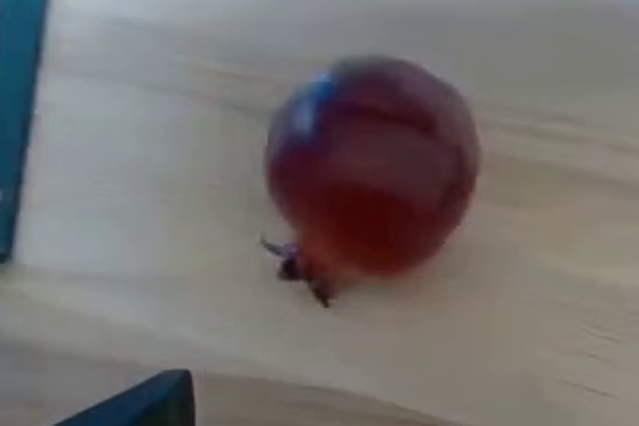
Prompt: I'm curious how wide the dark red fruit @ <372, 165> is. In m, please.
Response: 0.045

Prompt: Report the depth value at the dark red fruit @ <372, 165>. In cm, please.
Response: 13.1

